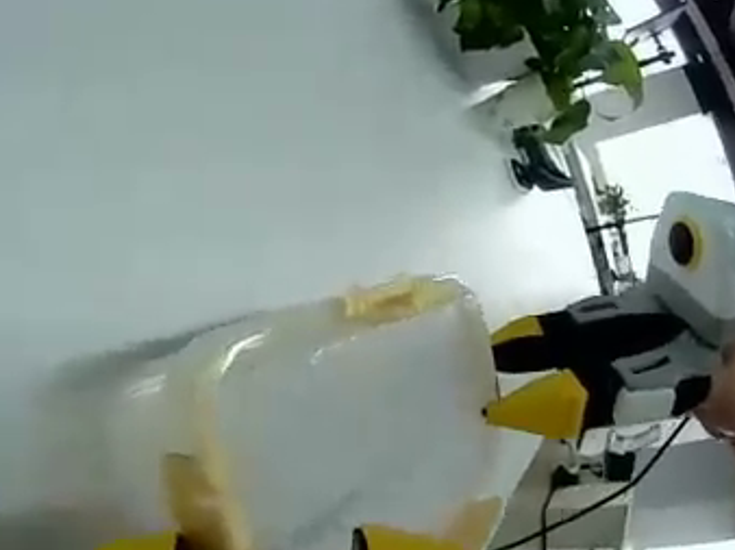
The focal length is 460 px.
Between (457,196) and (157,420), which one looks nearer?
(157,420)

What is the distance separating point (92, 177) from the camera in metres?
0.150

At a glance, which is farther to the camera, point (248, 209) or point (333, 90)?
point (333, 90)

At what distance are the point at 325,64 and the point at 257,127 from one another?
110 millimetres

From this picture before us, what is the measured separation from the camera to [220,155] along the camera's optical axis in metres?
0.206

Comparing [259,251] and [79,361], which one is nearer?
[79,361]

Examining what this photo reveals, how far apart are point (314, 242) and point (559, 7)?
494 millimetres

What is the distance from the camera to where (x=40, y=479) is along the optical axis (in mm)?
107

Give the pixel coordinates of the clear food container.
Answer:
(335,433)

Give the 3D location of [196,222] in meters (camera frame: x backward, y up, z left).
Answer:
(-0.186, 0.023, 0.072)

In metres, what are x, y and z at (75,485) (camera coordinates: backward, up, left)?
(-0.116, -0.068, 0.093)

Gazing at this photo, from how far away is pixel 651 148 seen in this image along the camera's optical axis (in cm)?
380.8

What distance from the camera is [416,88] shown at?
441 millimetres

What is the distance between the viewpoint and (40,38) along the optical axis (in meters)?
0.138

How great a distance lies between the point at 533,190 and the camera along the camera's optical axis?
76.5 centimetres

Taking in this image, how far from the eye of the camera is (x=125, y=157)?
16.3 centimetres

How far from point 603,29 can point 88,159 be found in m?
0.621

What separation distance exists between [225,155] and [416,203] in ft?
0.619
